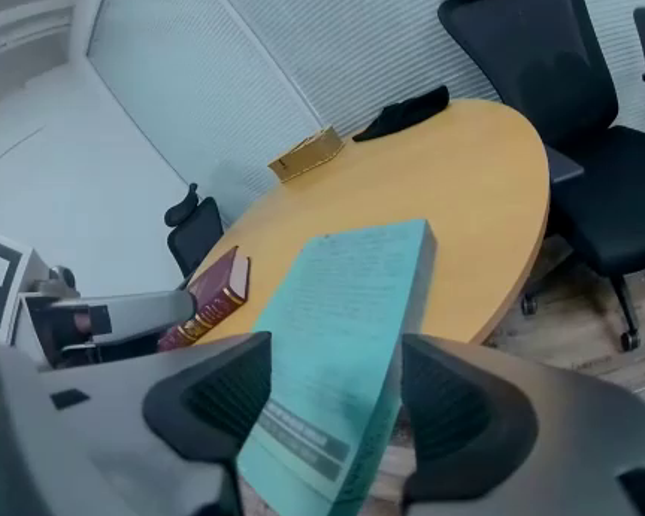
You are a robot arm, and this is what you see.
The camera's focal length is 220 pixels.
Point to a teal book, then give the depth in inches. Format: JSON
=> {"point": [347, 294], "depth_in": 8.0}
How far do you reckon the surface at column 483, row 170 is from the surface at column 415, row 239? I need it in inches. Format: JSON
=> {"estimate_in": 6.1}
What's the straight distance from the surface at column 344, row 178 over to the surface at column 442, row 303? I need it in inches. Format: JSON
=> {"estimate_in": 15.9}
